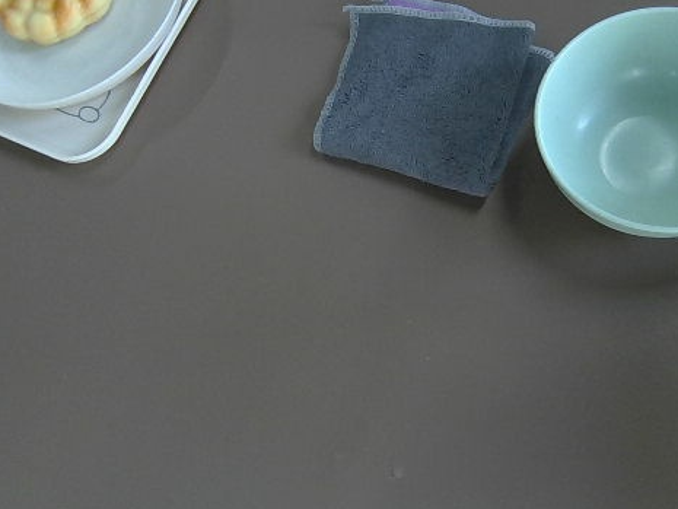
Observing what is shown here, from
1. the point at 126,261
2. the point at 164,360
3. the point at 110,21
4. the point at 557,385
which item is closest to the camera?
the point at 557,385

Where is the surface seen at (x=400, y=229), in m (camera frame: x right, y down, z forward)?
(0.039, -0.016, 0.424)

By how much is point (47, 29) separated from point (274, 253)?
25.0 centimetres

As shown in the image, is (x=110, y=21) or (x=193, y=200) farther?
(x=110, y=21)

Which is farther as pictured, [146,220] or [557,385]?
[146,220]

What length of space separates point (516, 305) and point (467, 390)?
0.057 metres

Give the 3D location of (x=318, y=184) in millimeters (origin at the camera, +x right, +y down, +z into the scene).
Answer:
(-13, -46, 448)

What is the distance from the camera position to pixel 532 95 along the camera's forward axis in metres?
0.424

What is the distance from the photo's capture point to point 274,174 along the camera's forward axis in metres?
0.458

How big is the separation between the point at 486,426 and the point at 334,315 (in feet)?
0.367

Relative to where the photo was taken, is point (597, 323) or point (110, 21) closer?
point (597, 323)

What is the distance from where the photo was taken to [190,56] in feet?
1.656

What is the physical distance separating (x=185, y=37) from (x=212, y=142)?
94mm

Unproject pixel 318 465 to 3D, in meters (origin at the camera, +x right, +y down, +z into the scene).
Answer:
(-0.012, 0.122, 0.393)

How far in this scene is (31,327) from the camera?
468 millimetres

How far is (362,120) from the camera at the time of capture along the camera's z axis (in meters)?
0.442

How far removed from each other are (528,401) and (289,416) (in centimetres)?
14.0

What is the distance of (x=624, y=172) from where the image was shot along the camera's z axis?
38.9 cm

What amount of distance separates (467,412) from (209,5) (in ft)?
1.157

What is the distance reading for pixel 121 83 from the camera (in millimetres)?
509

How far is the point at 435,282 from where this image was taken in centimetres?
40.8

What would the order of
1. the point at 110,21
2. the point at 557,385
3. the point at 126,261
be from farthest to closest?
the point at 110,21 > the point at 126,261 > the point at 557,385

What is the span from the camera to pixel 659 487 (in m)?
0.345
